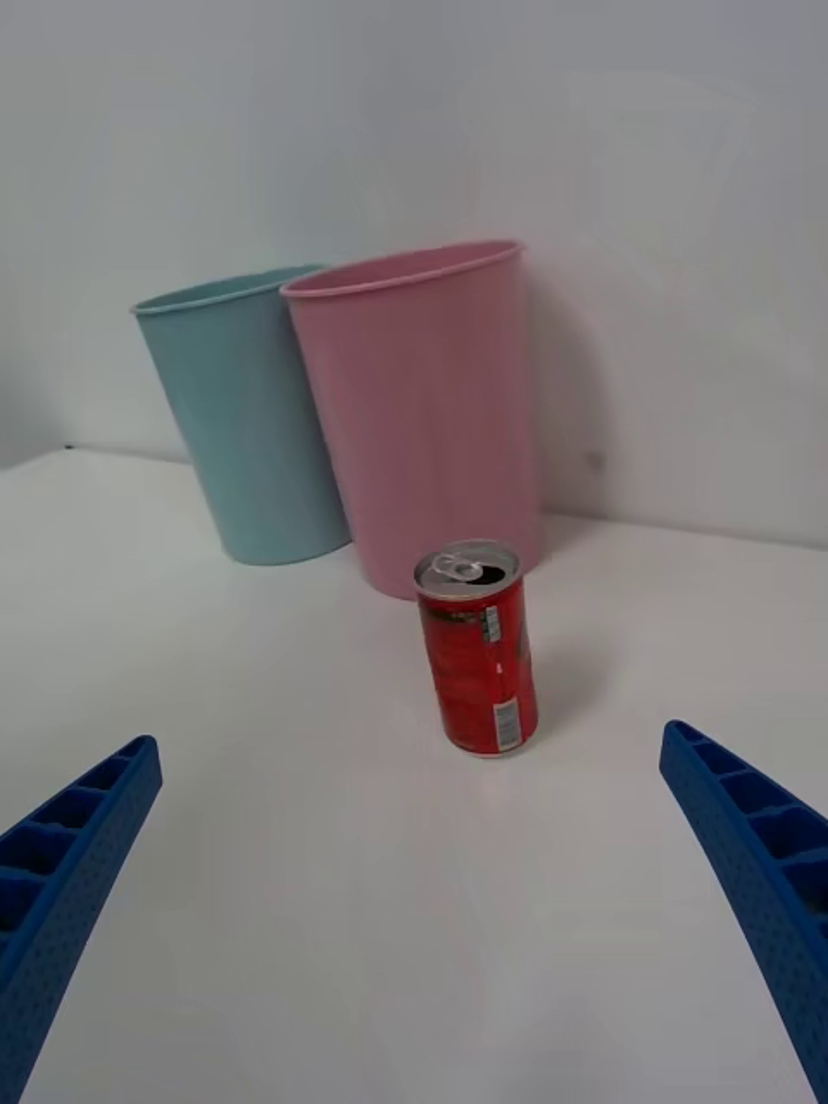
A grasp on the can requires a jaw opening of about 4.9 centimeters.
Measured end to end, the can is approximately 11.0 centimeters.
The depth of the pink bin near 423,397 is 42.4 centimeters.
